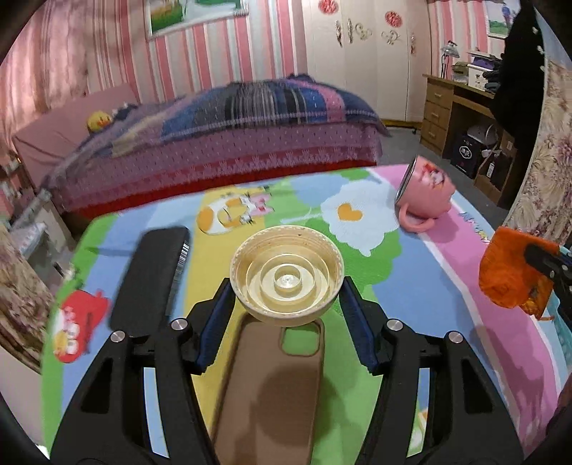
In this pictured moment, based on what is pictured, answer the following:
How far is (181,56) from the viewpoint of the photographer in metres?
1.895

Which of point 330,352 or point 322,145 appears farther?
point 322,145

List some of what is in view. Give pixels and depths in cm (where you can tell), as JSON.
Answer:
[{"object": "cream round plastic lid", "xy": [286, 282], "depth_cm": 11.4}, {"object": "cartoon tablecloth", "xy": [357, 271], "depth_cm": 22.0}, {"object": "orange wrapper", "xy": [508, 275]}]

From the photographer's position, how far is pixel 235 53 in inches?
79.13

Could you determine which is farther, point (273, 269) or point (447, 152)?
point (447, 152)

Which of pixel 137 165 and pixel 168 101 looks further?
pixel 168 101

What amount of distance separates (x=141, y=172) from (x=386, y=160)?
5.310 ft

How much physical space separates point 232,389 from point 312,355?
73mm

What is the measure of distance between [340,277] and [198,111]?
1062mm

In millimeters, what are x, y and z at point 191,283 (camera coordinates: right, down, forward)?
(-104, 62, 223)

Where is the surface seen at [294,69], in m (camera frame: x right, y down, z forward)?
(0.101, -1.974, 2.241)

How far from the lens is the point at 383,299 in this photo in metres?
0.192

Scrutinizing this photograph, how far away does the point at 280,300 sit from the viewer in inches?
4.08

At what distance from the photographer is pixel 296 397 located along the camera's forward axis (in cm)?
13.3

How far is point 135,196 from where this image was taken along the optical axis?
3.186ft

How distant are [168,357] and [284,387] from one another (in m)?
0.129

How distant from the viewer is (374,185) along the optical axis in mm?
325

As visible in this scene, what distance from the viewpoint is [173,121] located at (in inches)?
34.16
